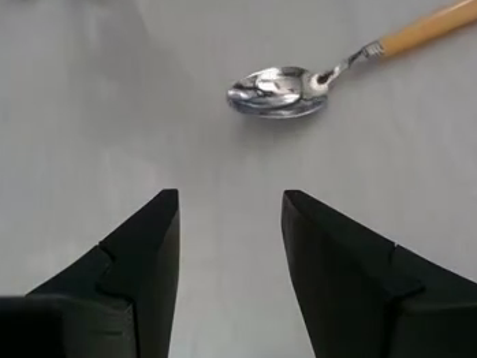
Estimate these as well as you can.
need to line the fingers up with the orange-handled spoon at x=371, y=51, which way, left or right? right
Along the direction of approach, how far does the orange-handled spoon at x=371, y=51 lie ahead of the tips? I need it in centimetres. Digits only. 16.7
